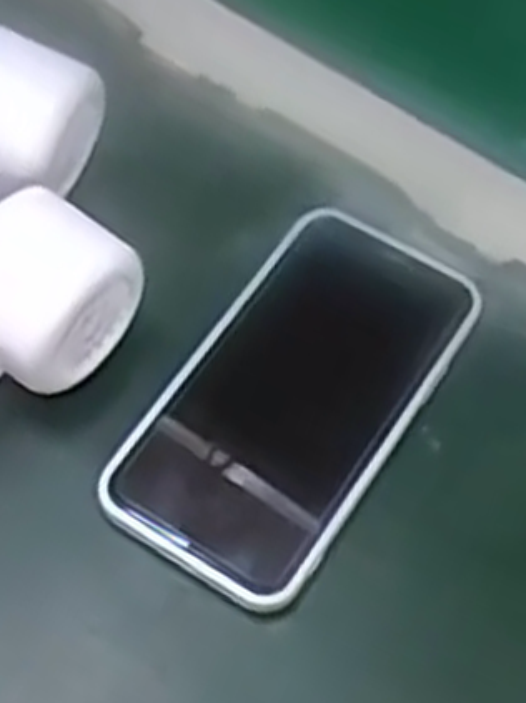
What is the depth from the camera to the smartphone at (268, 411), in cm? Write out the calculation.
Opposite edges: (397, 240), (180, 568)
True size across the view ≈ 13.4 cm
Size in pixels = √((397 - 180)² + (568 - 240)²) = 393 px
Focal length ≈ 1270 px
Depth = focal length · true size / size in pixels = 1270 · 13.4 / 393 = 43.3 cm
